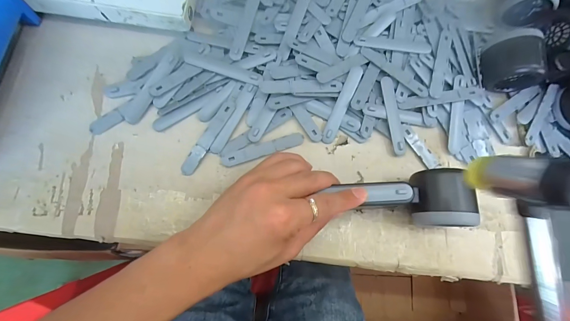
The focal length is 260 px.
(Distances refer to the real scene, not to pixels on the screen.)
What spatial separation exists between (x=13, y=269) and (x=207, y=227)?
1134 millimetres

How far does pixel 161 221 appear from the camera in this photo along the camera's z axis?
0.274 meters

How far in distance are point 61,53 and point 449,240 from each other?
0.494m

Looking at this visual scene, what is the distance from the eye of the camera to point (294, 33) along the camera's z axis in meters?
0.320

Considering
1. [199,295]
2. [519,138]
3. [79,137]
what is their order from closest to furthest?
[199,295] → [79,137] → [519,138]

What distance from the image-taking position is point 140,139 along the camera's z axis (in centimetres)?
29.2

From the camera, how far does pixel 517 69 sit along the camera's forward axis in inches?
11.80

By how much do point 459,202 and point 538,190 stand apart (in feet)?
0.452

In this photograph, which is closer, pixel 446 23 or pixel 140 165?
pixel 140 165

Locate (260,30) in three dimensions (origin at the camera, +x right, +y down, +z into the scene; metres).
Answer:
(-0.030, -0.160, 0.324)

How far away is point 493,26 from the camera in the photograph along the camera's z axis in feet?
1.139

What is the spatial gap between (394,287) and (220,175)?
902 millimetres

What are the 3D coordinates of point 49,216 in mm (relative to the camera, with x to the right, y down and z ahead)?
(-242, 57, 269)

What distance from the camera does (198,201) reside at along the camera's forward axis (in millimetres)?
284

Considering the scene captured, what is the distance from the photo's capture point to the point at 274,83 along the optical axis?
30.0cm

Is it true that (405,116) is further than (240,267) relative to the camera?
Yes

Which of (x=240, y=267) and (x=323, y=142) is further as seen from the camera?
(x=323, y=142)

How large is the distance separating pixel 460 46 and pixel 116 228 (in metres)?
0.452

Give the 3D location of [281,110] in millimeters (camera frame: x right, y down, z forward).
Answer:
(-4, -58, 309)

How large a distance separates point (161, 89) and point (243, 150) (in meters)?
0.117

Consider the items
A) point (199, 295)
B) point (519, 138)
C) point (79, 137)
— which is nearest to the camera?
point (199, 295)

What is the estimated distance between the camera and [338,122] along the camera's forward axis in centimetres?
30.5

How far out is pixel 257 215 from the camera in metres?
0.201
